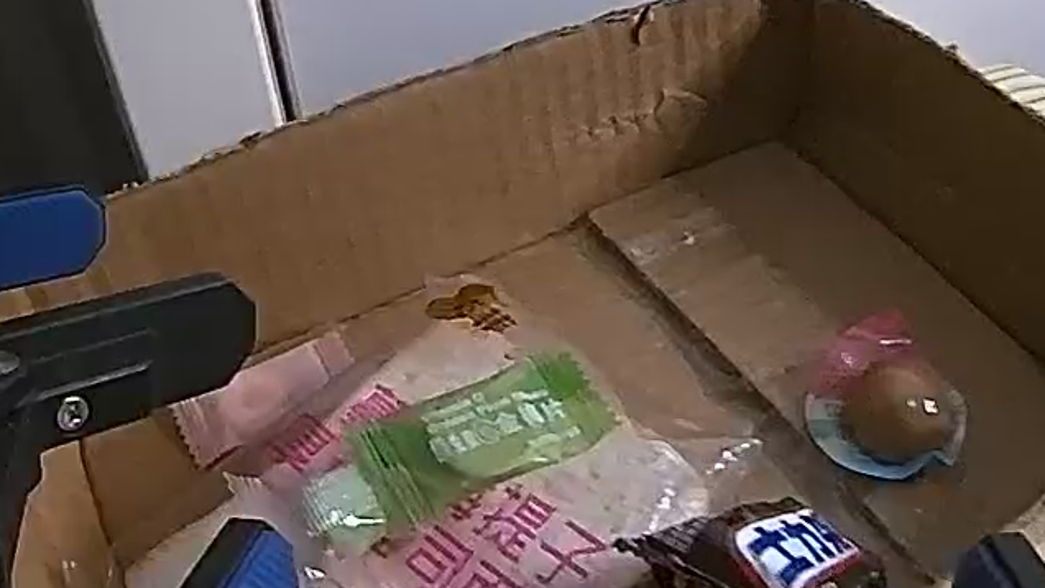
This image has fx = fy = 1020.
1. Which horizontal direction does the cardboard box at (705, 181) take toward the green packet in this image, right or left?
left
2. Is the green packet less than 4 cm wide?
yep
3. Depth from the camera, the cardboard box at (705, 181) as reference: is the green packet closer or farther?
closer
